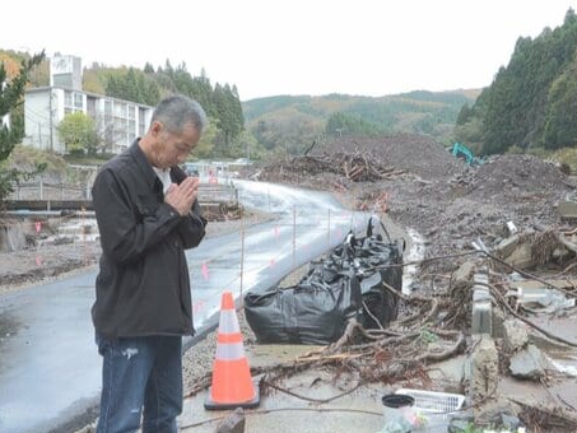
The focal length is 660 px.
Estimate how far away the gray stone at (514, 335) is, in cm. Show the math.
Edge pixels: (513, 318), (513, 352)
Actual size ≈ 29.8 cm
Apparent size = 352 - 318 = 34 px
Distance from the camera = focal length · actual size / apparent size = 660 · 29.8 / 34 = 578.5 cm
